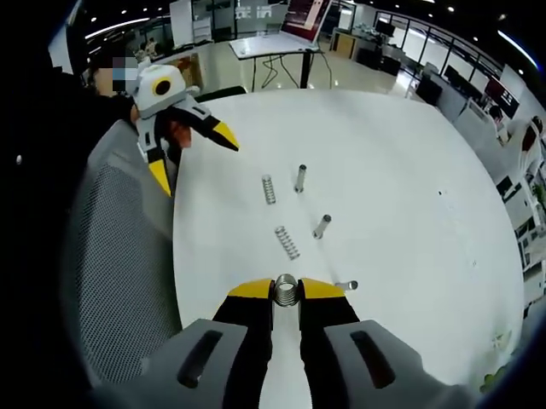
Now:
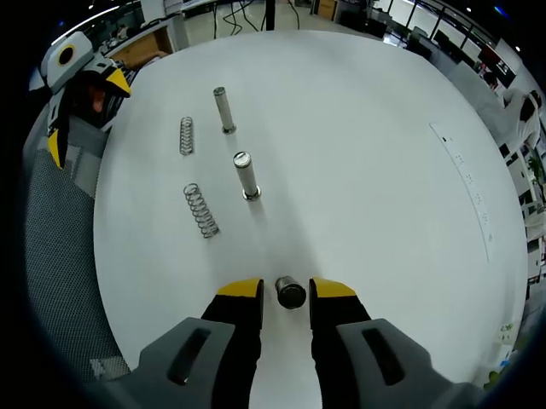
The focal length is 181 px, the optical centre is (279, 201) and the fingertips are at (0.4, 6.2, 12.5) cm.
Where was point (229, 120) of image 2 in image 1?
[301, 184]
